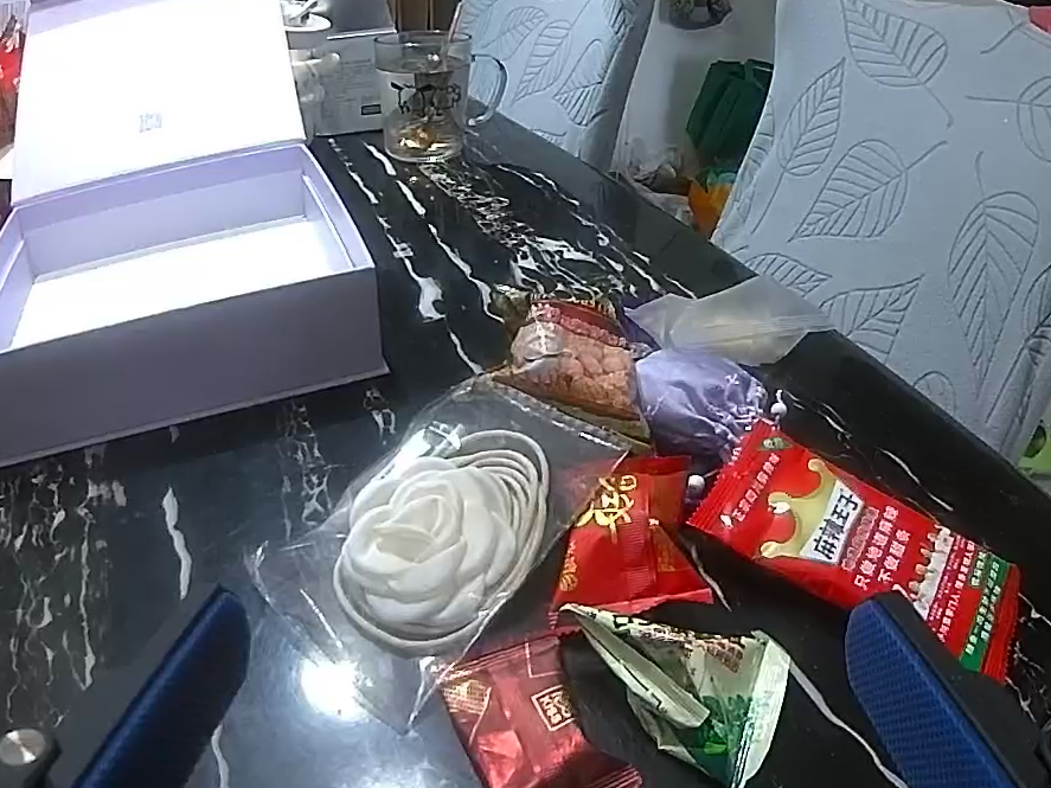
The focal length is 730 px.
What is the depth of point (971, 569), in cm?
23.2
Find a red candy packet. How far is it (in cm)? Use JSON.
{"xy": [783, 506], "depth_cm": 25.5}
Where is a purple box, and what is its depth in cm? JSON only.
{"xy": [178, 266], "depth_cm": 43.5}
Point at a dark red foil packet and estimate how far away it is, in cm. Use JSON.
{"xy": [546, 779], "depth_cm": 17.5}
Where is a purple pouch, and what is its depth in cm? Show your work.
Position in the image: (698, 398)
Endpoints: (639, 390), (754, 422)
Apparent size = √((754 − 639)² + (422 − 390)²) = 119 px
True size ≈ 5.0 cm
Depth = focal length × true size / apparent size = 730 × 5.0 / 119 = 30.7 cm
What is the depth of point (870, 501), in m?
0.256
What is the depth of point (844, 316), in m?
0.628
